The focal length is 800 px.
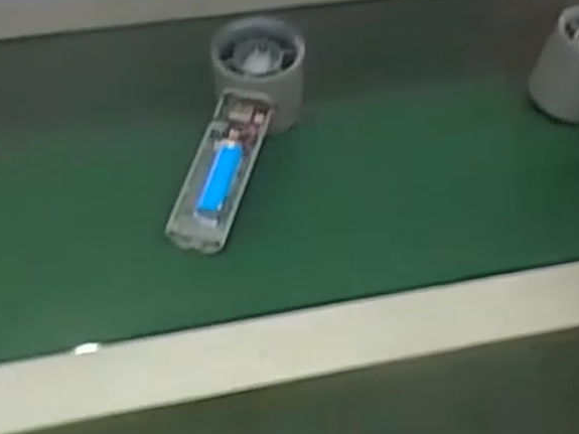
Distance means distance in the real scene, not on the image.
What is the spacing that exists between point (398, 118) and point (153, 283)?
234 millimetres

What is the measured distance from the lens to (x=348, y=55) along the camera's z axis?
637 millimetres

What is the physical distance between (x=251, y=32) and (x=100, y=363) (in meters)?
0.225

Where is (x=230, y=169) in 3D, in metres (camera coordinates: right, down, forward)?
(-0.034, -0.027, 0.462)

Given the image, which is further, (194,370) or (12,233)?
(12,233)

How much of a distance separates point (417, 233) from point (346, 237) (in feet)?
0.184

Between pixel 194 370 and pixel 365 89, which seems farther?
pixel 365 89

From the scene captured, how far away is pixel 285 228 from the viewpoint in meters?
0.653

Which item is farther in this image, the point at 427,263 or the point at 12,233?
the point at 427,263

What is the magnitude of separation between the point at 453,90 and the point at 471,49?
0.107ft

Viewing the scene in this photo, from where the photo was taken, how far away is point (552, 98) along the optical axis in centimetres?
53.7

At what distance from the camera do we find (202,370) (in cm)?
39.2

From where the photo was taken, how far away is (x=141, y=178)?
2.083 ft

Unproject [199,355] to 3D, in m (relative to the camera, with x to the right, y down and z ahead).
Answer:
(-0.044, 0.069, 0.395)

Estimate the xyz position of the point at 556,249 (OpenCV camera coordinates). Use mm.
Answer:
(196, 24, 602)

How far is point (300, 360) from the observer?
39.4cm

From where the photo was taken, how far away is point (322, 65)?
0.640m

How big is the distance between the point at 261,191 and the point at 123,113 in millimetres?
127

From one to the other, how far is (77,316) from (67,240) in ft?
0.193

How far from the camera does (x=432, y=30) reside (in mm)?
622

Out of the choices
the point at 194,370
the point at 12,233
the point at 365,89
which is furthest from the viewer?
the point at 365,89

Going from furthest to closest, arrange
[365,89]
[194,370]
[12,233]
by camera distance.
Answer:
[365,89] > [12,233] > [194,370]

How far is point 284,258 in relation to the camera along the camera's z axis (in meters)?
0.652
